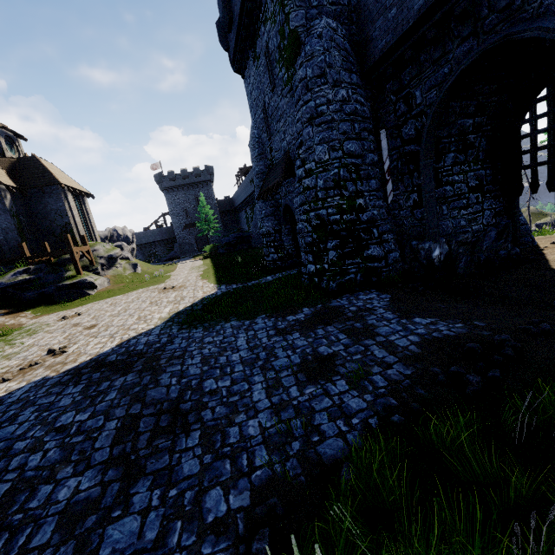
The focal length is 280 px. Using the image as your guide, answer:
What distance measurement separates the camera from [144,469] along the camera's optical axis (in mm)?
4211

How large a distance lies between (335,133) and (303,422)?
1013 cm

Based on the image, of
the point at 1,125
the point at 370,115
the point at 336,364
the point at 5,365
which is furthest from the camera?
the point at 1,125

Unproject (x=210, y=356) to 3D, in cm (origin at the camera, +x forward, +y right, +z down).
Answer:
(744, -180, 213)

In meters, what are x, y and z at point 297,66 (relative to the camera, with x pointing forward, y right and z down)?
(11.23, 0.79, -8.55)

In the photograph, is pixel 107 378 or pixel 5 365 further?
pixel 5 365

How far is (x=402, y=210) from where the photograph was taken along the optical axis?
12062 millimetres

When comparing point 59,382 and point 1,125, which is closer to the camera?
point 59,382

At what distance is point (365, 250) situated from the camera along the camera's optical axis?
1109cm

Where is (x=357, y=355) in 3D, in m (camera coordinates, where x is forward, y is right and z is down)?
(6.20, 1.79, 1.73)

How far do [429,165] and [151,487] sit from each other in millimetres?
11851

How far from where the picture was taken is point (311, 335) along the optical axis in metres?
7.72

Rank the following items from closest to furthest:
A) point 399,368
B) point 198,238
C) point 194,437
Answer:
point 194,437
point 399,368
point 198,238

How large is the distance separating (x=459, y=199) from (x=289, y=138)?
8.14 meters

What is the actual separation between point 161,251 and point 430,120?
60.5m

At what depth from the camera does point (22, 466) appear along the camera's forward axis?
176 inches

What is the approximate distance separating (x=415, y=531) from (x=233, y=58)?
2371cm

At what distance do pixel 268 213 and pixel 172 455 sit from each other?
1669 centimetres

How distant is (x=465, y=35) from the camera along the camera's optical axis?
25.4 ft

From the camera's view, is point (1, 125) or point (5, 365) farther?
point (1, 125)

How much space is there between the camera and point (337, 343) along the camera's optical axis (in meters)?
6.91

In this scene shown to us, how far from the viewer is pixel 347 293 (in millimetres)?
10711

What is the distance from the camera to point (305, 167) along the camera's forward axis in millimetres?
11461
